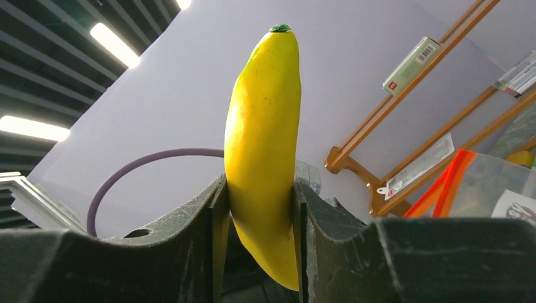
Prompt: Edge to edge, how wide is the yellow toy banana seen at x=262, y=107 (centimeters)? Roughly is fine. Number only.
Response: 3

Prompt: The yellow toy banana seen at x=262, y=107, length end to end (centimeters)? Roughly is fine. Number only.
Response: 11

